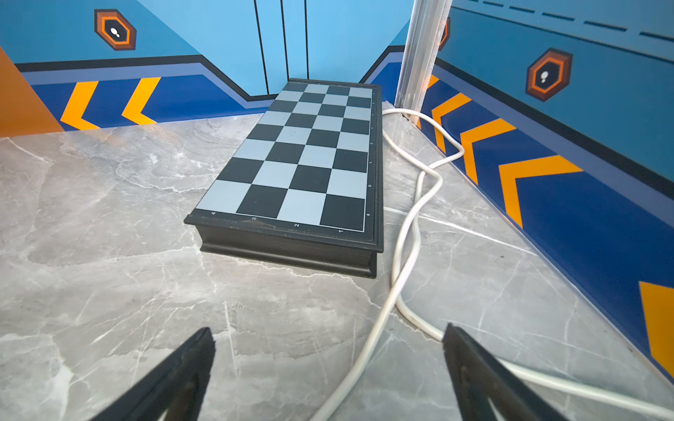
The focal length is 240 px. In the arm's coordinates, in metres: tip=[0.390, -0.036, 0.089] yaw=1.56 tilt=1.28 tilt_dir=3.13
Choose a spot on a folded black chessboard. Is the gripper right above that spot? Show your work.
Folded black chessboard: pixel (302, 161)
Going straight down, the gripper lands at: (329, 388)
Gap right in the image ≈ -0.029 m
Gap up in the image ≈ 0.175 m
Image right, in the arm's axes = (cos(yaw), sin(yaw)) = (cos(1.56), sin(1.56)) = (0.011, 1.000)
Image up, in the arm's axes = (-sin(yaw), cos(yaw)) = (-1.000, 0.011)
Move = gap right × image right + gap up × image up = -0.029 × (0.011, 1.000) + 0.175 × (-1.000, 0.011) = (-0.175, -0.027) m
Target = tip + move = (0.390, -0.036) + (-0.175, -0.027) = (0.215, -0.063) m
Distance to move = √((-0.175)² + (-0.027)²) = 0.177 m
Lined up (within 0.02 m)? 0.177 ≥ 0.02, so no
